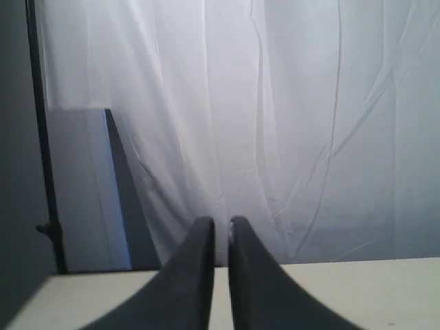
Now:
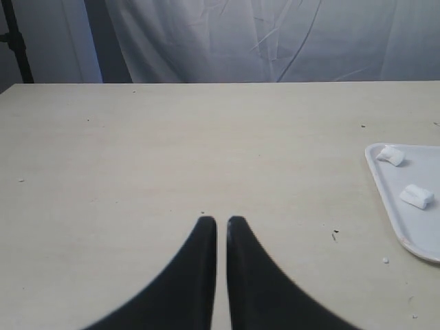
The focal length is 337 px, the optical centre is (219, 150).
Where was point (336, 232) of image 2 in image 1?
out of view
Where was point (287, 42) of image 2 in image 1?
[300, 217]
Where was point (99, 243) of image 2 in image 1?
out of view
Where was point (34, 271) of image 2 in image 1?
out of view
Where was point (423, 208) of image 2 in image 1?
out of view
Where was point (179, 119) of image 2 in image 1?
hidden
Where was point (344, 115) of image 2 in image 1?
[366, 309]
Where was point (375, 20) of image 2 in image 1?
[378, 196]
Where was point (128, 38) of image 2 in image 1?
[154, 214]
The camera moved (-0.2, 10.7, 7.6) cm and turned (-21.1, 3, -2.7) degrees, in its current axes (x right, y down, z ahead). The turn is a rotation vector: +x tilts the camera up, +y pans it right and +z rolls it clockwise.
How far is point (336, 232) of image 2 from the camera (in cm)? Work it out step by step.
Same point in image 1: out of view, so can't triangulate
Estimated depth ≈ 34.7 cm
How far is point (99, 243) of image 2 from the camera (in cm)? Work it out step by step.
Same point in image 1: out of view, so can't triangulate
Estimated depth ≈ 33.9 cm
